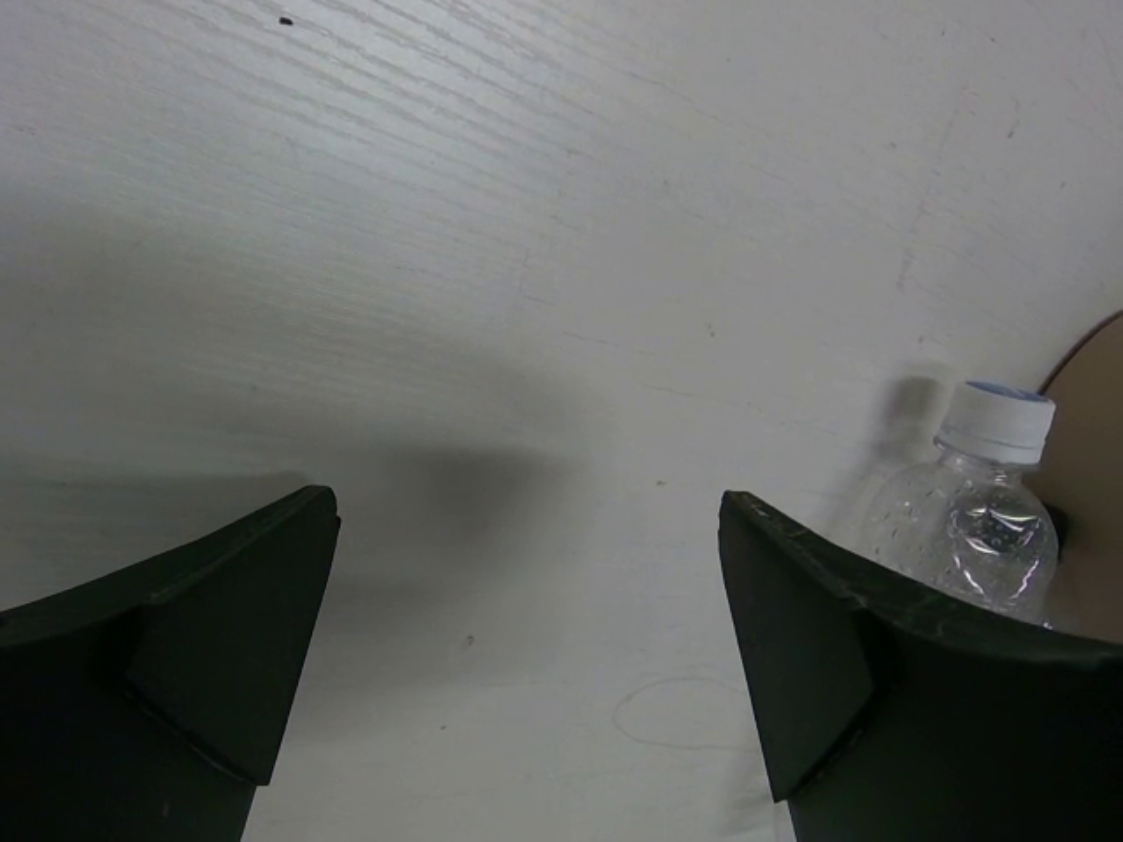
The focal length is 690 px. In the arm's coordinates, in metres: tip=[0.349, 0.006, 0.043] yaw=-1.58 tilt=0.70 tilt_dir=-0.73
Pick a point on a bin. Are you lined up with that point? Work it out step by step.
Bin: pixel (1097, 376)
Spot straight below the gripper: (463, 448)
Offset right in the picture: about 0.260 m
Offset up in the picture: about -0.013 m (measured parallel to the ground, though from here the point appears above the landing spot)
Picture right, in the arm's axes = (cos(yaw), sin(yaw)) = (cos(-1.58), sin(-1.58)) = (-0.009, -1.000)
Picture up, in the arm's axes = (-sin(yaw), cos(yaw)) = (1.000, -0.009)
Move = offset right * picture right + offset up * picture up = 0.260 * (-0.009, -1.000) + (-0.013) * (1.000, -0.009) = (-0.015, -0.260) m
Target = tip + move = (0.349, 0.006) + (-0.015, -0.260) = (0.334, -0.254) m
Distance to move = sqrt((-0.015)^2 + (-0.260)^2) = 0.260 m
Lined up (within 0.02 m)? 0.260 >= 0.02, so no
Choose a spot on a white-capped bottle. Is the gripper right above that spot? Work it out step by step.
White-capped bottle: pixel (983, 516)
Spot straight below the gripper: (463, 448)
Offset right in the picture: about 0.169 m
Offset up in the picture: about -0.044 m
Picture right, in the arm's axes = (cos(yaw), sin(yaw)) = (cos(-1.58), sin(-1.58)) = (-0.009, -1.000)
Picture up, in the arm's axes = (-sin(yaw), cos(yaw)) = (1.000, -0.009)
Move = offset right * picture right + offset up * picture up = 0.169 * (-0.009, -1.000) + (-0.044) * (1.000, -0.009) = (-0.046, -0.169) m
Target = tip + move = (0.349, 0.006) + (-0.046, -0.169) = (0.303, -0.163) m
Distance to move = sqrt((-0.046)^2 + (-0.169)^2) = 0.175 m
Lined up (within 0.02 m)? 0.175 >= 0.02, so no
